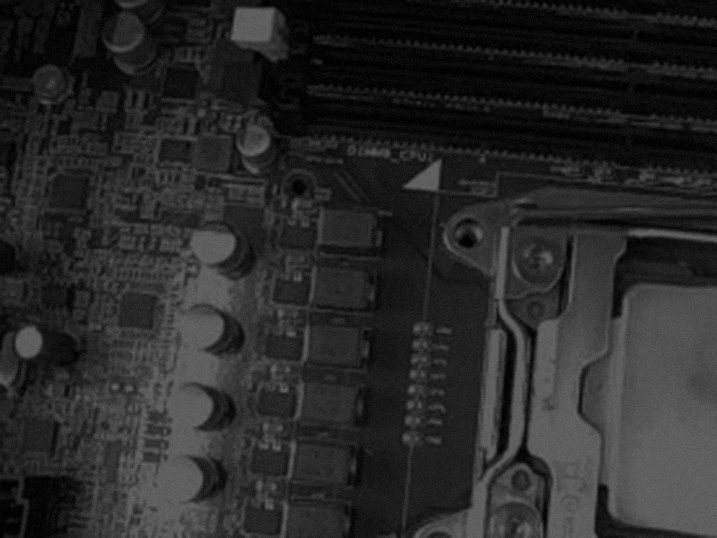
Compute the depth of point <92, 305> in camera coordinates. 192 millimetres
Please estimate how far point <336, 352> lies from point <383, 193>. 32 millimetres
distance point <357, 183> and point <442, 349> 35 millimetres
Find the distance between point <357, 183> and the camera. 192 millimetres
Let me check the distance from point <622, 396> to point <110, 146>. 105 millimetres
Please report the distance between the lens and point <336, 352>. 179 millimetres
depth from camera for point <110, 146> 198 millimetres
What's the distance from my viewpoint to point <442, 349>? 184 millimetres
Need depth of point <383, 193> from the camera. 191 millimetres
